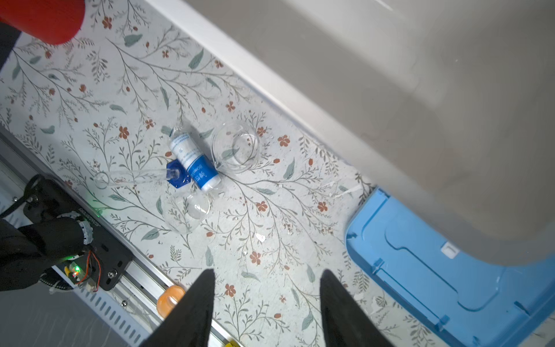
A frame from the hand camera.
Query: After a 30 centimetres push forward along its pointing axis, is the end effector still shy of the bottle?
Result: nope
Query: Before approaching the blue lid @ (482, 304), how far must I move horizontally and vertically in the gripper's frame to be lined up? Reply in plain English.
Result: To center the blue lid @ (482, 304) on the tool axis, the gripper moves 28.6 centimetres to the right and 17.7 centimetres down.
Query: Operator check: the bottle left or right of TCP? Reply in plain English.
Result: With respect to the fingers, the bottle is located on the left.
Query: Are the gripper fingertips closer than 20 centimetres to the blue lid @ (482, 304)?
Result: nope
